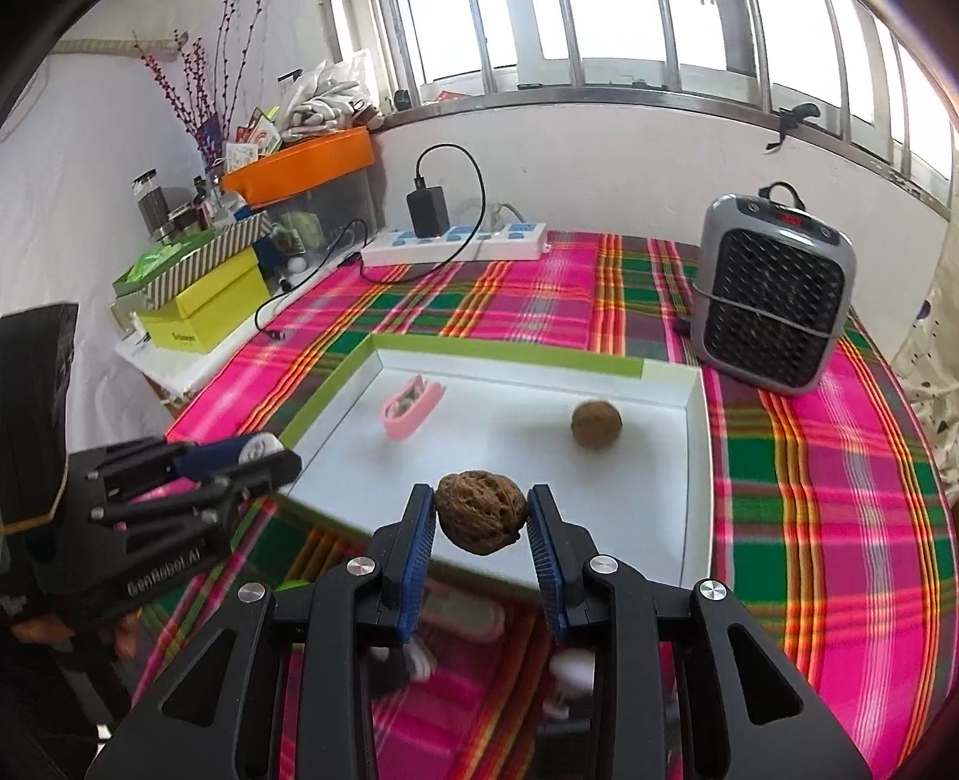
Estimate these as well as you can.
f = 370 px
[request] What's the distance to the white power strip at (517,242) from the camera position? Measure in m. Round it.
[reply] 0.41 meters.
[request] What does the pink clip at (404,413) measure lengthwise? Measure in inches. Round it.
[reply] 2 inches.
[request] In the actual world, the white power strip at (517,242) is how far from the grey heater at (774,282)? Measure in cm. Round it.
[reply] 30 centimeters.
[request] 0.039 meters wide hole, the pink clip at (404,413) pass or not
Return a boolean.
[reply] True
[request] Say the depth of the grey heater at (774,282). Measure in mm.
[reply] 165 millimeters.
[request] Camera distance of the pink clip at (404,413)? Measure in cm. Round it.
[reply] 24 centimeters.
